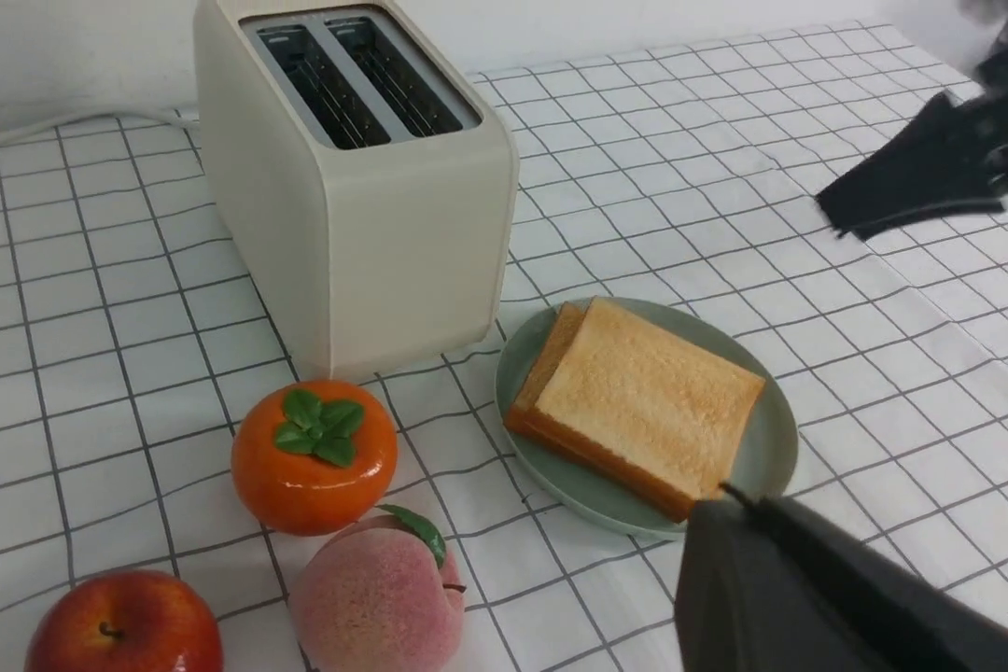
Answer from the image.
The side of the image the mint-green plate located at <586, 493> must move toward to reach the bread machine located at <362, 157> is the left.
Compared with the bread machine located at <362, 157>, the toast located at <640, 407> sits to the right in the photo.
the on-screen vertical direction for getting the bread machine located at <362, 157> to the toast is down
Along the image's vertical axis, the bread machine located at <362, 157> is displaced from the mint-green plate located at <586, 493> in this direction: up.
